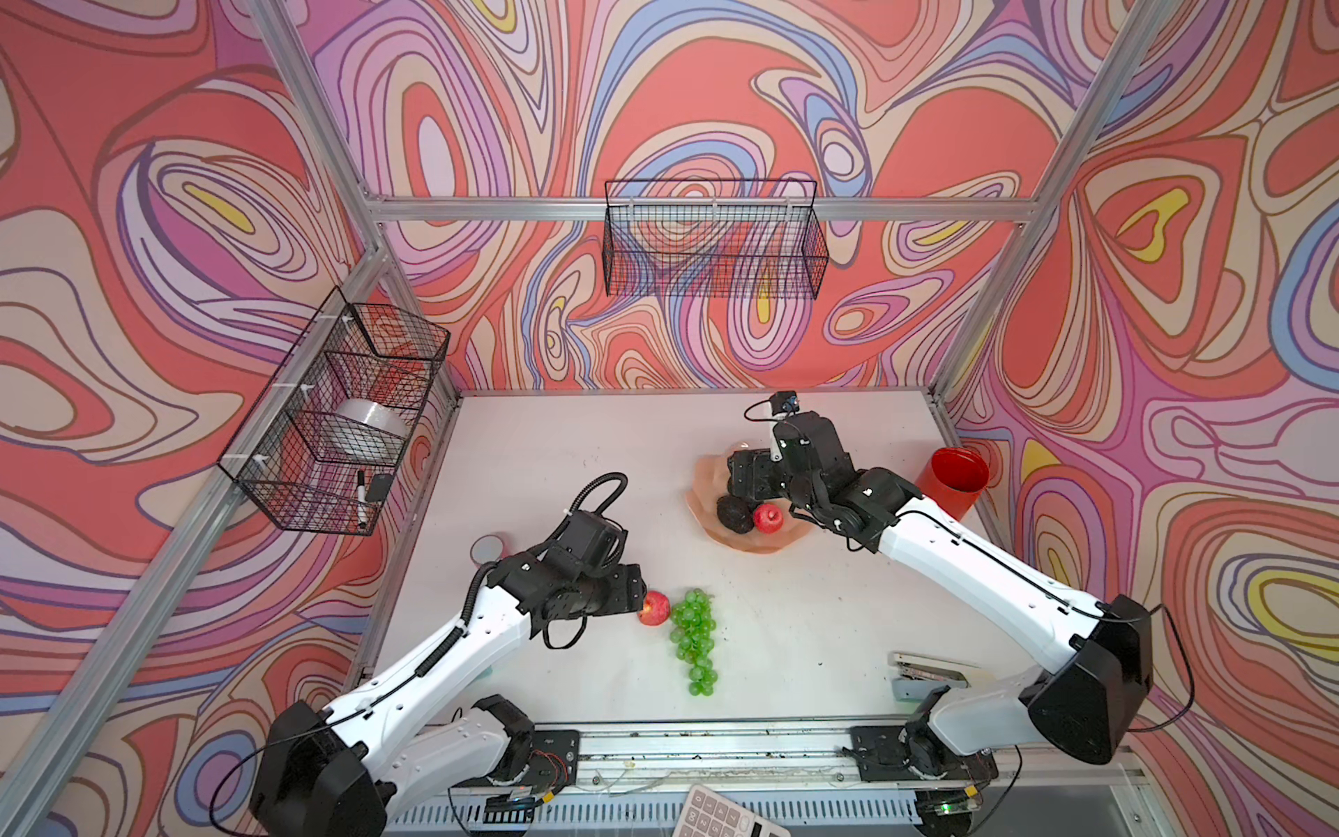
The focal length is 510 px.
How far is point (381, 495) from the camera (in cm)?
74.2
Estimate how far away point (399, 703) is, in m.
0.433
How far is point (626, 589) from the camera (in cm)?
72.6
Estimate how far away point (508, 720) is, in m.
0.652
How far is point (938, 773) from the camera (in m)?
0.668
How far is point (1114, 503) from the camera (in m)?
0.782
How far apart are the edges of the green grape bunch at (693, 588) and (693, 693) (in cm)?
15.9
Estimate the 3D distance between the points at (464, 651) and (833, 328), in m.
0.992
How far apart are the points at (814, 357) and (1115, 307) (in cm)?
55.6
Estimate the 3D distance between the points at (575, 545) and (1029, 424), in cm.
88.0
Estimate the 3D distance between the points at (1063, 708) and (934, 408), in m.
0.923
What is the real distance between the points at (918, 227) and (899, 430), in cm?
43.4
